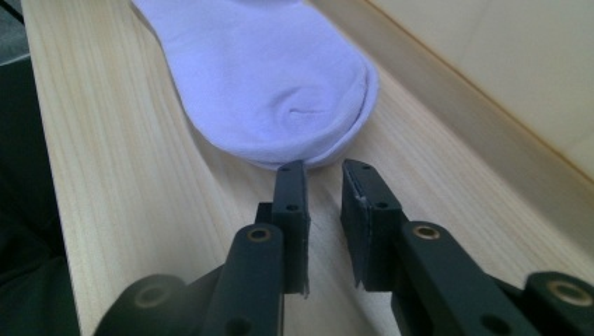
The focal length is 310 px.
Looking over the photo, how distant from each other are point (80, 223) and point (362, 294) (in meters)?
0.113

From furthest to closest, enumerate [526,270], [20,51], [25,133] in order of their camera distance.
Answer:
[20,51] > [25,133] > [526,270]

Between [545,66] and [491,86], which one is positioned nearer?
[545,66]

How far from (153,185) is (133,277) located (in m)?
0.038

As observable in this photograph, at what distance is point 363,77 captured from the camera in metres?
0.109

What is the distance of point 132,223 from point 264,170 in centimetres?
5.7

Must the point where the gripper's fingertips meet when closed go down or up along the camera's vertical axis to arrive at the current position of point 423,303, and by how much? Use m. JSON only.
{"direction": "down", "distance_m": 0.018}

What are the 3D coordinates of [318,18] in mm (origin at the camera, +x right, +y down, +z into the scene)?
(11, -75, 152)

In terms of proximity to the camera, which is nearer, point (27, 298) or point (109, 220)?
point (109, 220)

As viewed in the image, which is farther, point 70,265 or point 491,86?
point 491,86

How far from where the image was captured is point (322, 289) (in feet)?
0.350

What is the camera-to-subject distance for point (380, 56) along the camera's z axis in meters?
0.160

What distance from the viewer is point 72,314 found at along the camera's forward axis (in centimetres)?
20.6

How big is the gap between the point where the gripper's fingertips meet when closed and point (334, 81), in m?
0.043

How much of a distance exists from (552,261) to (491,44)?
3.42 inches

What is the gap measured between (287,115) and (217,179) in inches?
1.58

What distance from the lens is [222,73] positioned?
0.149 metres

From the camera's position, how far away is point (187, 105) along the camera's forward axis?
0.140 m

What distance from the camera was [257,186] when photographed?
127 millimetres

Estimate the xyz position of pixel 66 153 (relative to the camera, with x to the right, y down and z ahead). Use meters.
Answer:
(-0.106, -0.007, 0.139)

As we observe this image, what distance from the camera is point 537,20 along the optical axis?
0.106 meters

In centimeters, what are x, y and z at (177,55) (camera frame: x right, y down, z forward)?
(-6.2, -5.9, 15.9)

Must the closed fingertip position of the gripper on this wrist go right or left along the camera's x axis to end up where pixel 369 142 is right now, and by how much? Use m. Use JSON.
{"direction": "right", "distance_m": 0.023}

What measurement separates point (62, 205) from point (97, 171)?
0.061 ft

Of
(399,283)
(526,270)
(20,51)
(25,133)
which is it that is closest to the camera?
(399,283)

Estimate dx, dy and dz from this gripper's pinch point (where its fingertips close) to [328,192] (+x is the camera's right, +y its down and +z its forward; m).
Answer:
(0.004, 0.004, 0.012)

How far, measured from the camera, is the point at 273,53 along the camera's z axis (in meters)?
0.150
